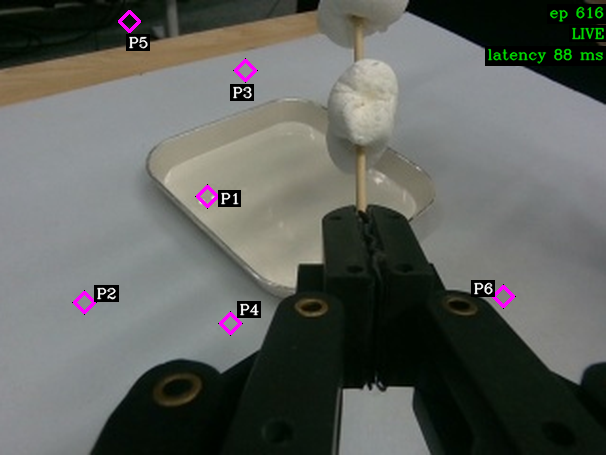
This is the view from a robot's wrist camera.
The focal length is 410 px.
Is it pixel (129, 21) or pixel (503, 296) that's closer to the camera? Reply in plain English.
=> Pixel (503, 296) is closer.
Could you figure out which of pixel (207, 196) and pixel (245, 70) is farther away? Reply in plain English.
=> pixel (245, 70)
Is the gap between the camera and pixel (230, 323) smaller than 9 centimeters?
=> no
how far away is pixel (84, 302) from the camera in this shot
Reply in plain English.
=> It's roughly 21.0 centimeters from the lens.
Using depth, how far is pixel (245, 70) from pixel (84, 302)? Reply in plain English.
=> Close to 26.9 centimeters.
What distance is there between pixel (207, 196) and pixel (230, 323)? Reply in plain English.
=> Best guess: 9.4 centimeters.
